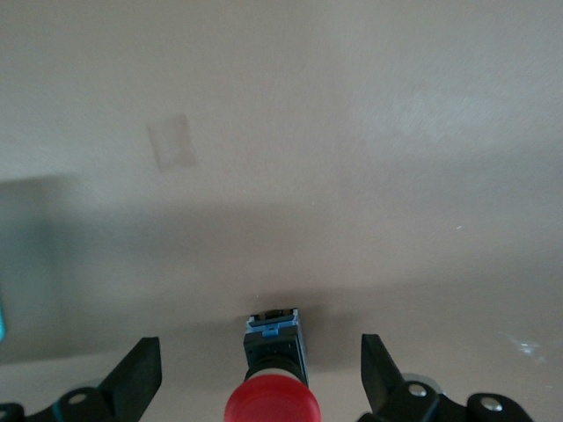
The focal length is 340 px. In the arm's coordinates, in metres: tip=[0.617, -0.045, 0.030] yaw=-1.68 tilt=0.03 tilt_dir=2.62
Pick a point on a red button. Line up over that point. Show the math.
Red button: pixel (268, 397)
Where the gripper would land: (262, 343)
Offset right in the image ≈ 0.005 m
Offset up in the image ≈ -0.006 m
Image right, in the arm's axes = (cos(yaw), sin(yaw)) = (cos(-1.68), sin(-1.68)) = (-0.109, -0.994)
Image up, in the arm's axes = (-sin(yaw), cos(yaw)) = (0.994, -0.109)
Move = offset right · image right + offset up · image up = 0.005 · (-0.109, -0.994) + (-0.006) · (0.994, -0.109) = (-0.007, -0.004) m
Target = tip + move = (0.617, -0.045) + (-0.007, -0.004) = (0.610, -0.049) m
Length of the move = √((-0.007)² + (-0.004)²) = 0.008 m
Lined up to begin with (within 0.02 m)? 0.008 < 0.02, so yes
